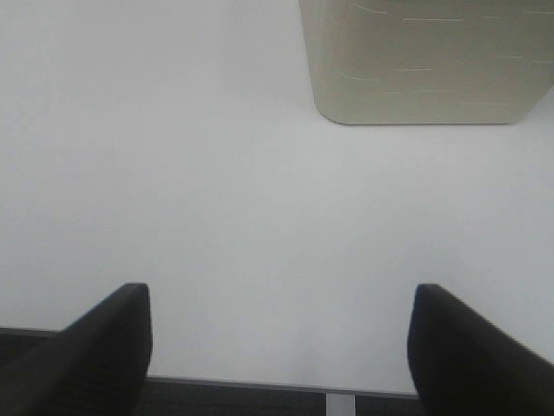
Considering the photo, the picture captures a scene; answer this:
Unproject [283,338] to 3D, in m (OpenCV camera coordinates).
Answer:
(0.005, 0.090, 0.333)

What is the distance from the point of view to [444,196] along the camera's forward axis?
1.366 feet

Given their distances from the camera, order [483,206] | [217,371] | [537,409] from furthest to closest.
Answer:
[483,206] > [217,371] > [537,409]

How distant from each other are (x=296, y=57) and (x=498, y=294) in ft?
0.987

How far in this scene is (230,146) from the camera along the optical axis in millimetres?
427

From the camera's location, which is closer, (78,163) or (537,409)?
(537,409)

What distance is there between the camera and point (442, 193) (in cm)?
41.8

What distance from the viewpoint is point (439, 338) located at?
103 millimetres

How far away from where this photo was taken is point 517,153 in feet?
1.483

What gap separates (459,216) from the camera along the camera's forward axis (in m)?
0.406

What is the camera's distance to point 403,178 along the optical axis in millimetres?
423

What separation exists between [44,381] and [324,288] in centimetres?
29.2

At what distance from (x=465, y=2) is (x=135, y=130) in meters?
0.284

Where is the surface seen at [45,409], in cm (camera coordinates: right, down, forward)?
(-3.3, 2.9, 7.0)

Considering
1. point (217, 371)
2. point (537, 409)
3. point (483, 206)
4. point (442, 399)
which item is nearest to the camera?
point (537, 409)

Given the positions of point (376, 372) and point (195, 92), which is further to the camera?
point (195, 92)

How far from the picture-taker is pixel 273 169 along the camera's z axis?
41.7 centimetres

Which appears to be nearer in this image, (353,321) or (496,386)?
(496,386)

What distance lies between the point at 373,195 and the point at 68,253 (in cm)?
24.6

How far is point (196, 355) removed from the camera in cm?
32.2

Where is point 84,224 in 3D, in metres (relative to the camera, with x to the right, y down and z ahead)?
(-0.147, 0.013, 0.369)

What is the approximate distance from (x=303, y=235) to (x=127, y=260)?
0.135m

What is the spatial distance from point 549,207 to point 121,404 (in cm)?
41.9
